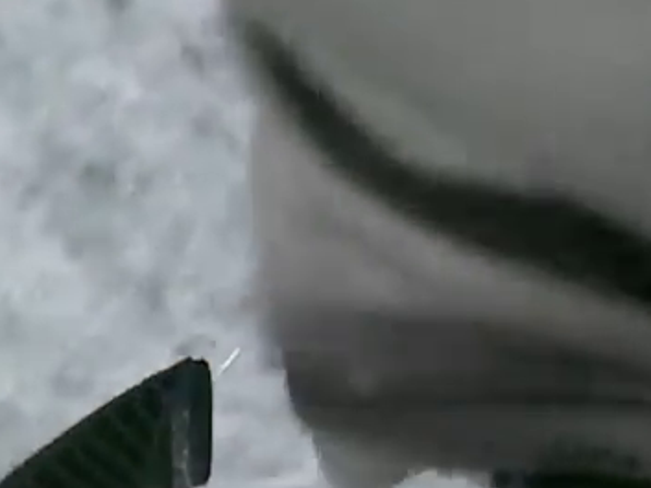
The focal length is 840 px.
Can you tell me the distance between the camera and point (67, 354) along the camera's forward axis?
13.9 cm

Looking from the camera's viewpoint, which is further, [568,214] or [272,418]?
[272,418]

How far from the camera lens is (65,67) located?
0.112 m

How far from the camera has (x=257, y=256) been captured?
12.4 cm

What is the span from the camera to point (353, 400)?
13.1 cm

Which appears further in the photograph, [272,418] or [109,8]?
[272,418]

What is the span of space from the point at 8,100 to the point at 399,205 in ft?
0.187

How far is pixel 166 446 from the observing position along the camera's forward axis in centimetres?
11.5

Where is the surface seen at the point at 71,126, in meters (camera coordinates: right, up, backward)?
(-0.036, 0.017, -0.117)

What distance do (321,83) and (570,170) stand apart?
0.034 metres

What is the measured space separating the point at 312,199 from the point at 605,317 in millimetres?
42

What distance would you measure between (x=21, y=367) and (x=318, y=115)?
70 mm

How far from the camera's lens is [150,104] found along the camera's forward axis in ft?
0.375

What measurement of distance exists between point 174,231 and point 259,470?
0.051m

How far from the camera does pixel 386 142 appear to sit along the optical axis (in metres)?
0.116

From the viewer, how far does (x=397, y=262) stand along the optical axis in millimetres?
117

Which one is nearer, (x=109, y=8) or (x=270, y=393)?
(x=109, y=8)

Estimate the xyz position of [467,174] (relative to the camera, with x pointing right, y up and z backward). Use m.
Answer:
(0.019, 0.009, -0.113)

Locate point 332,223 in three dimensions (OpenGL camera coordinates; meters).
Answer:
(0.001, 0.003, -0.118)

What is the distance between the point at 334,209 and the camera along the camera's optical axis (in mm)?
118

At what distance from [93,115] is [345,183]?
0.121 feet
